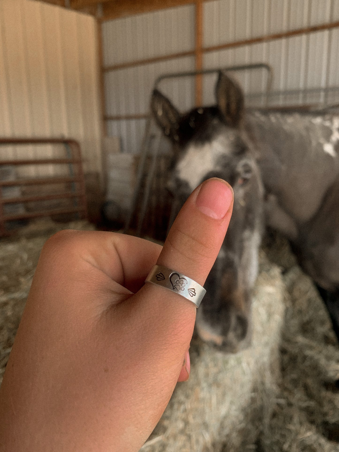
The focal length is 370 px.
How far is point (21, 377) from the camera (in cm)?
12.7
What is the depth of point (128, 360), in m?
0.125
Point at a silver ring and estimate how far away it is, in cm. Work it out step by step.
Location: (177, 283)
Edge pixels: (150, 271), (203, 296)
Apparent size = sqrt((203 - 150)**2 + (296 - 271)**2) = 59 px
Physical size ~ 2.0 cm
Depth = focal length * physical size / apparent size = 370 * 2.0 / 59 = 12.5 cm
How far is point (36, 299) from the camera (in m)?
0.129
